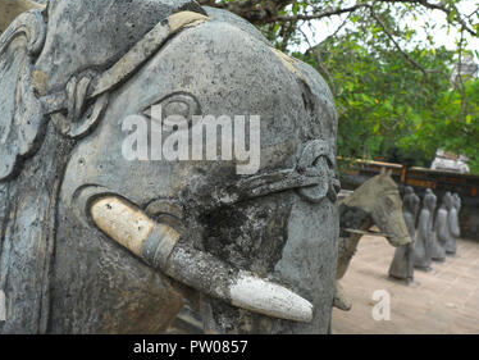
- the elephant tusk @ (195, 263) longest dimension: 45 centimetres
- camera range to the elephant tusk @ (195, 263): 123 centimetres
